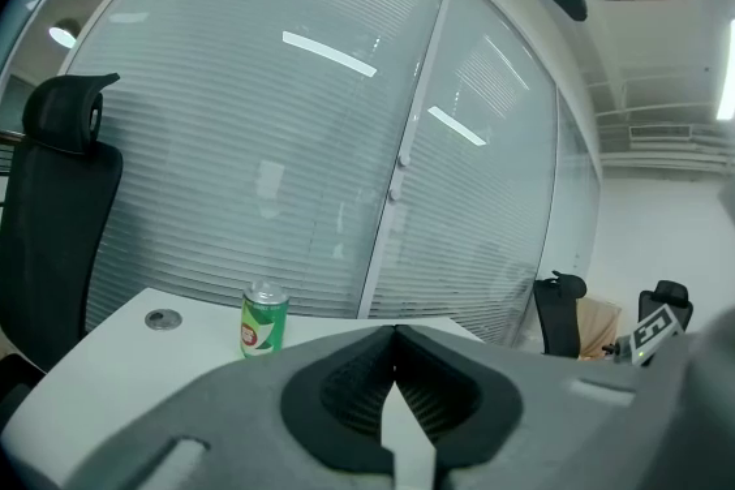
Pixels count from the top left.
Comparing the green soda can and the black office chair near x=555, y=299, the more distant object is the black office chair.
